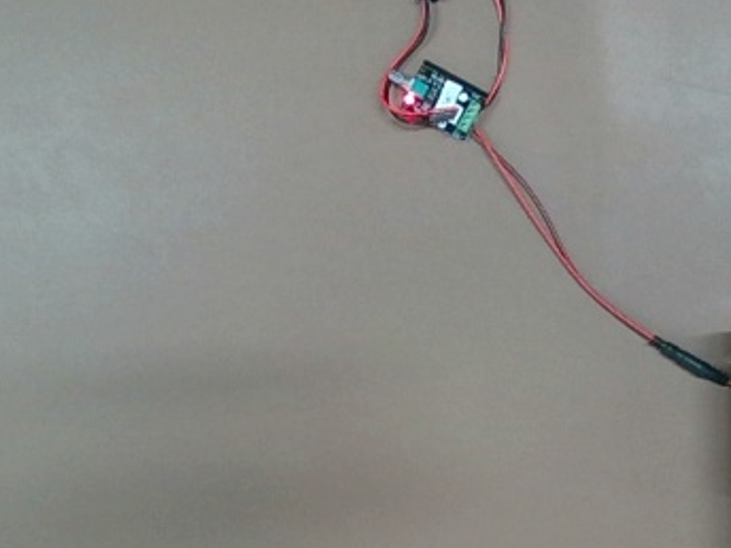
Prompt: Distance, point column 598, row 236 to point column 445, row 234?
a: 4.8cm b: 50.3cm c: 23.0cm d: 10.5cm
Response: d

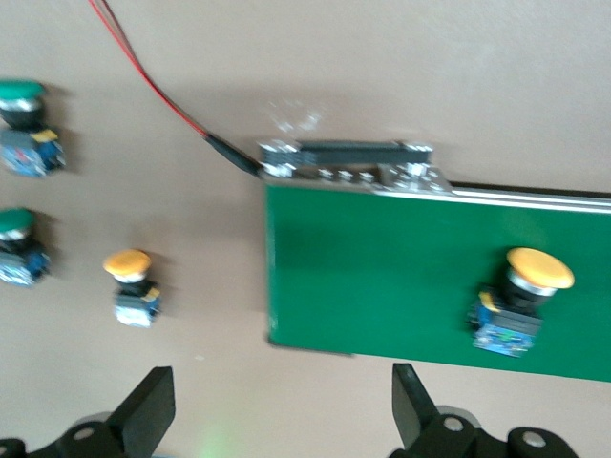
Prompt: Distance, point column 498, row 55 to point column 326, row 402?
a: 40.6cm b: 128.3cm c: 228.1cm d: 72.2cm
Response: a

